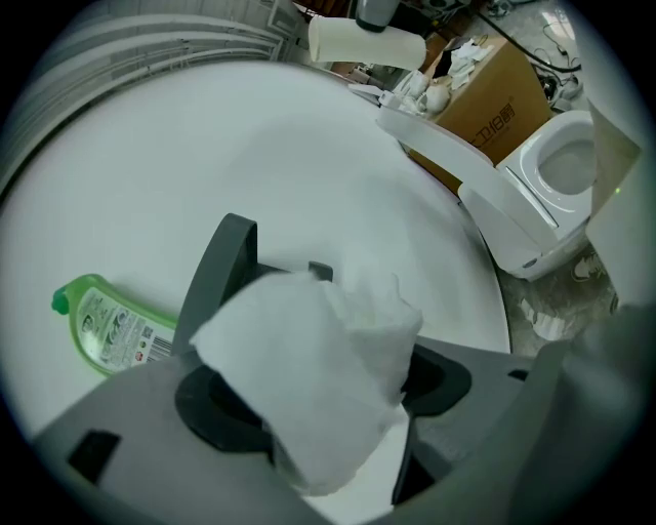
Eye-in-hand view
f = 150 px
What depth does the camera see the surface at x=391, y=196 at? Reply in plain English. The depth is 36.7cm.
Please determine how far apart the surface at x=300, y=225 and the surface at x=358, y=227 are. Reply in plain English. It's about 10.5cm.
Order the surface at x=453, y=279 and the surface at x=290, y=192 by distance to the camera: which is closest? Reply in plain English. The surface at x=290, y=192 is nearer the lens.
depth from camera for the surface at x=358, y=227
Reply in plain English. It's about 26.9cm away.
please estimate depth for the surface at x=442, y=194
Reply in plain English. Close to 59.9cm.
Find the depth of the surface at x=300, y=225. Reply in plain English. About 22.2cm from the camera.
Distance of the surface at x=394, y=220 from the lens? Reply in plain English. 32.6cm or so.
